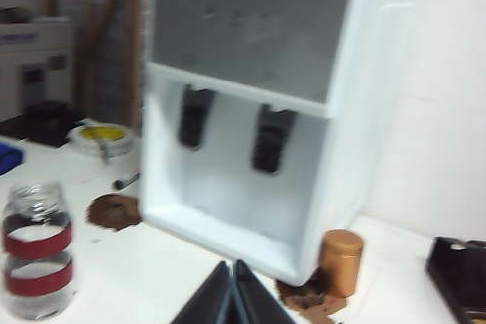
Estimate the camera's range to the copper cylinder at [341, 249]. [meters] About 0.507 meters.
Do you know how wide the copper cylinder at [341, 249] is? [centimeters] About 4.4 centimeters.
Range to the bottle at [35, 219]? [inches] About 15.9 inches.
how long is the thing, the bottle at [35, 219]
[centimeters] About 13.2 centimeters.
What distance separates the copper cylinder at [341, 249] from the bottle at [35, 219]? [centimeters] About 32.2 centimeters.
